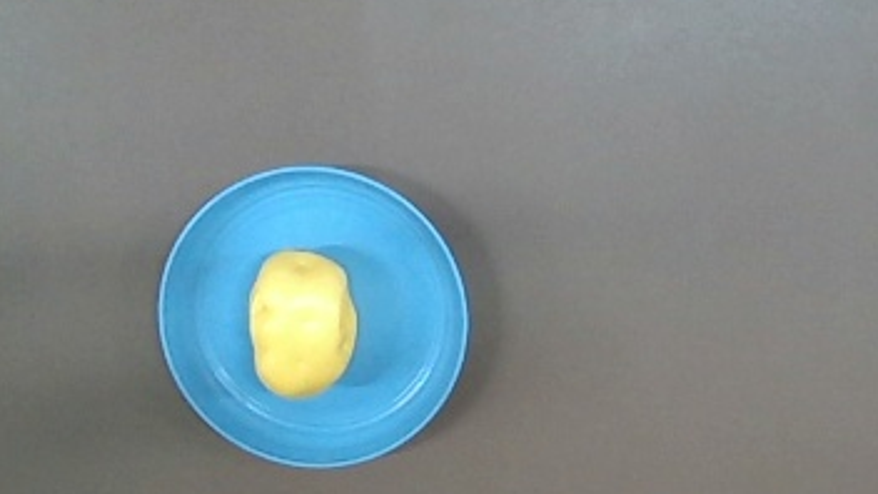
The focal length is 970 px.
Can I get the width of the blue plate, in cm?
roughly 19.8 cm
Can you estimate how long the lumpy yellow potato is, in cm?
roughly 9.0 cm
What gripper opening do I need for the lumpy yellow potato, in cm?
roughly 6.4 cm
